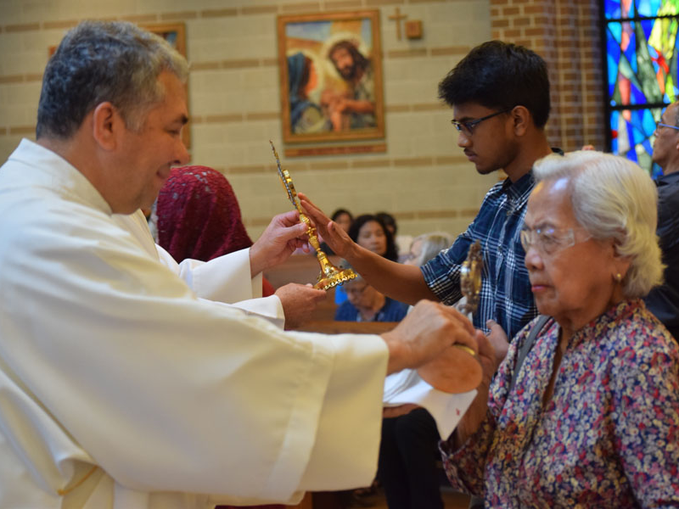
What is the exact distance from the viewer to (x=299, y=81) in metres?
9.44

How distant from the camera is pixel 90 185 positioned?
6.18 ft

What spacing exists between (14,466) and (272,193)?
7.99 m

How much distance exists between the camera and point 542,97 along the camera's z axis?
2.62 metres

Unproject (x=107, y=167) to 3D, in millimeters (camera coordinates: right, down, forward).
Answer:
(-516, -193, 1896)

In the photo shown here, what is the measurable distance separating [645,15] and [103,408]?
345 inches

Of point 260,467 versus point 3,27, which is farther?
point 3,27

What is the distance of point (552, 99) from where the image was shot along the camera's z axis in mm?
8837

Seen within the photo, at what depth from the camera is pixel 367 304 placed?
5.21m

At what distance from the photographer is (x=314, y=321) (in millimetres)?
4928

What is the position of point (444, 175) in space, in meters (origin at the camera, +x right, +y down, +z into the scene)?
(1.16, -0.87, 9.35)

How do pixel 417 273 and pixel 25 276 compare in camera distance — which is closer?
pixel 25 276

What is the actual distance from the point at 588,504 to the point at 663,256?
2.13m

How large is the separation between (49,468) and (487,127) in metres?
1.59

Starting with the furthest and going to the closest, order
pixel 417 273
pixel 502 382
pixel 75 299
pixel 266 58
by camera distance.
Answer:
pixel 266 58 > pixel 417 273 > pixel 502 382 > pixel 75 299

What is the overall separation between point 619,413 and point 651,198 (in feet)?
1.74

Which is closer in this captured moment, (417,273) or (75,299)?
(75,299)

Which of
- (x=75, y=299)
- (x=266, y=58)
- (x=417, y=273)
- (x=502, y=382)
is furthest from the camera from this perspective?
(x=266, y=58)

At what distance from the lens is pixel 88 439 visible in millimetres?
1657

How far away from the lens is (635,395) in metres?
1.80

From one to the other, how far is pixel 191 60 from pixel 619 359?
27.6 ft

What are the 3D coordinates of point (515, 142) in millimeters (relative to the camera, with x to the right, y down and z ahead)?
(539, -344, 2594)

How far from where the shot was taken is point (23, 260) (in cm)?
167
